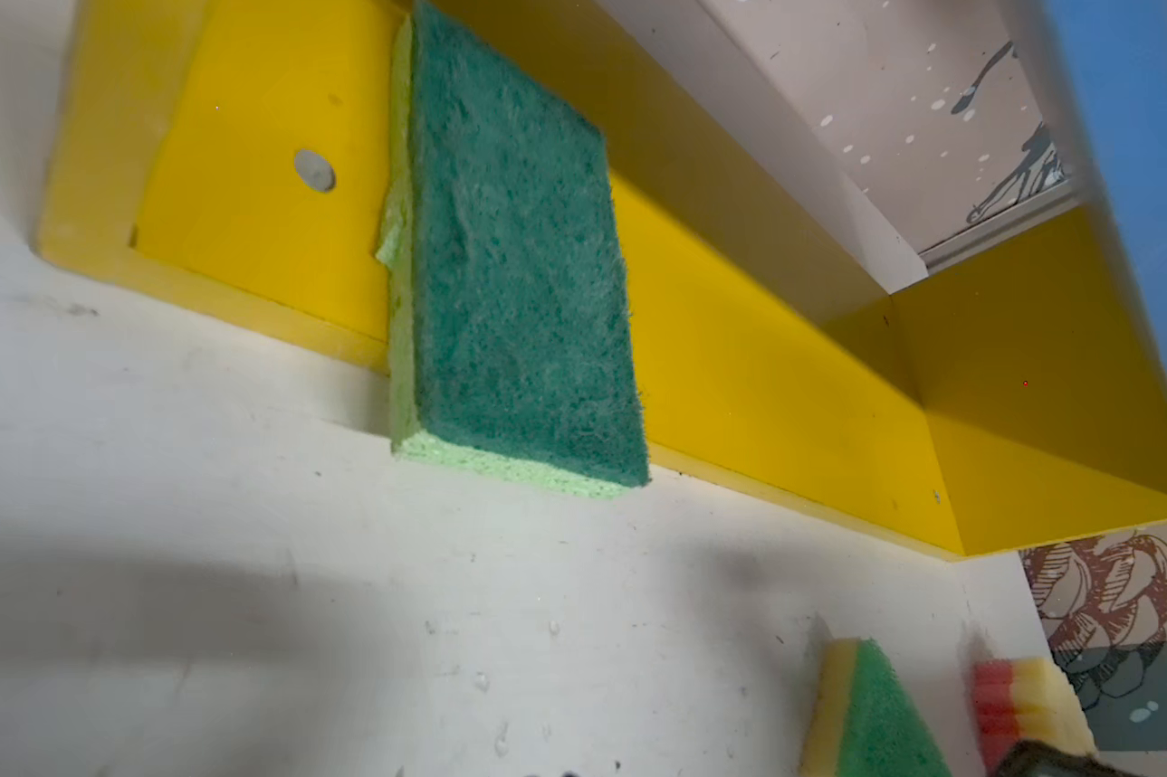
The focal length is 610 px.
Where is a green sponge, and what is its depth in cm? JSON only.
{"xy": [510, 353], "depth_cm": 14.1}
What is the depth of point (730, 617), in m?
0.225
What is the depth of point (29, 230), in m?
0.108
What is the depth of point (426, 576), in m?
0.144
